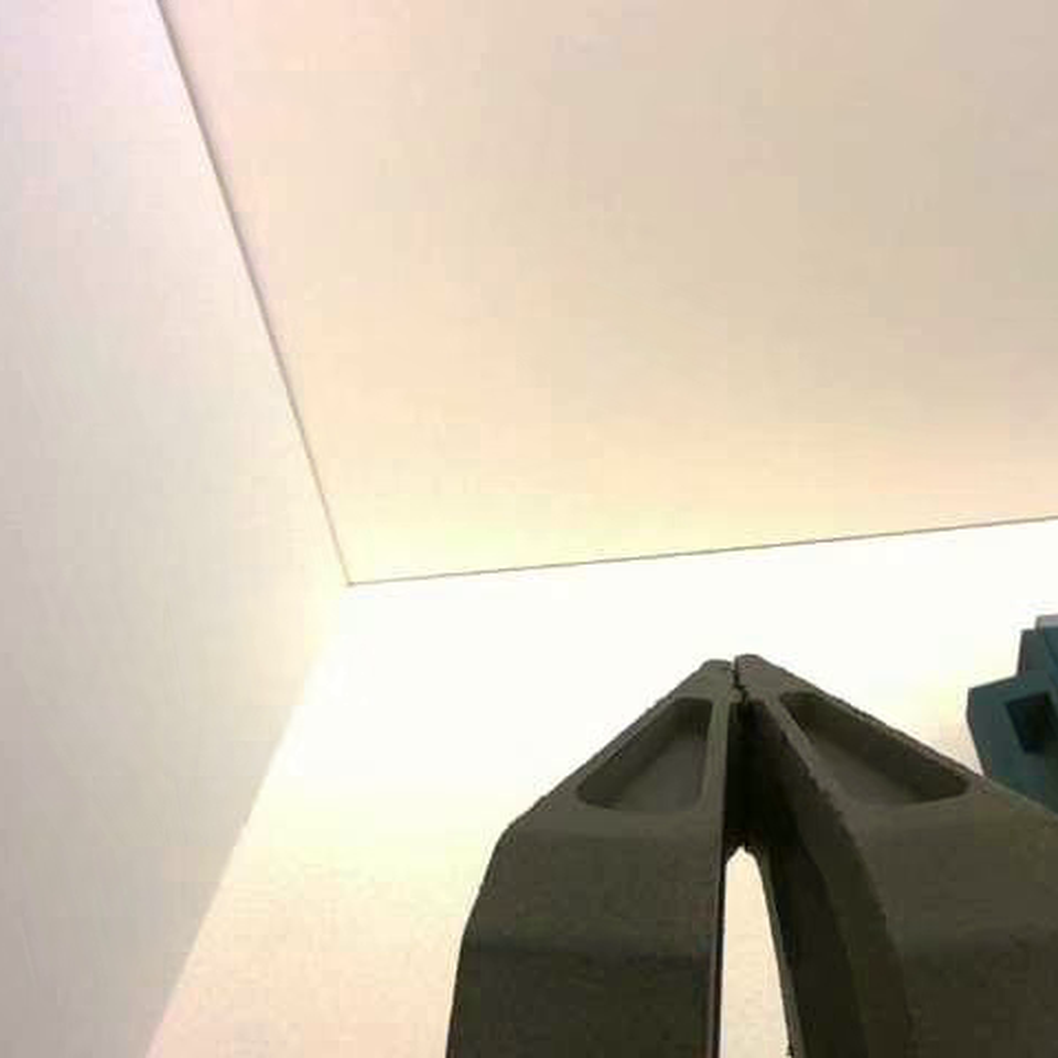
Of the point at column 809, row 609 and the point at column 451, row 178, the point at column 809, row 609 is lower.
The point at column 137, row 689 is 13 cm above the table.
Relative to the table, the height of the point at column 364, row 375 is 16 cm.
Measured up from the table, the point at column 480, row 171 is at 29 cm.
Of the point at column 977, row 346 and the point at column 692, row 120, the point at column 692, row 120 is higher.
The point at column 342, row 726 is 0 cm above the table.
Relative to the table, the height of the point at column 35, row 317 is 30 cm.
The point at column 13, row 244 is 32 cm above the table.
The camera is 42 cm above the table.
